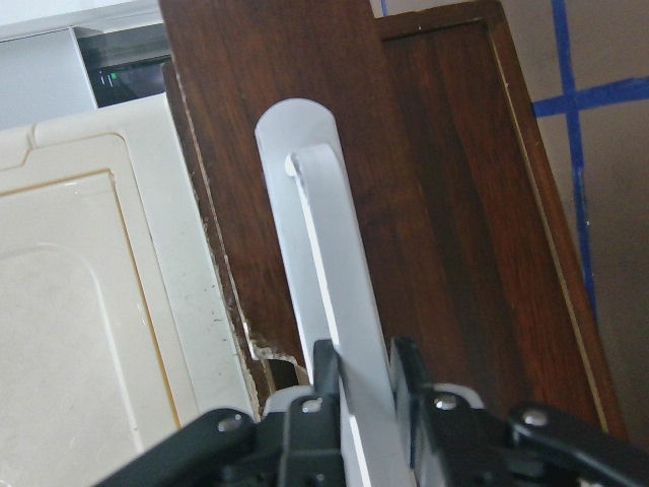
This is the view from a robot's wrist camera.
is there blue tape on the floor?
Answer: Yes, strips of blue tape cross at the upper right.
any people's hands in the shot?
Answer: No, there aren't any human hands in view.
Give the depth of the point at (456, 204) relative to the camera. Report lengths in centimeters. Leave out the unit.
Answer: 27.5
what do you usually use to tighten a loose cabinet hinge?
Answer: A screwdriver
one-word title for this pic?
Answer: Handle
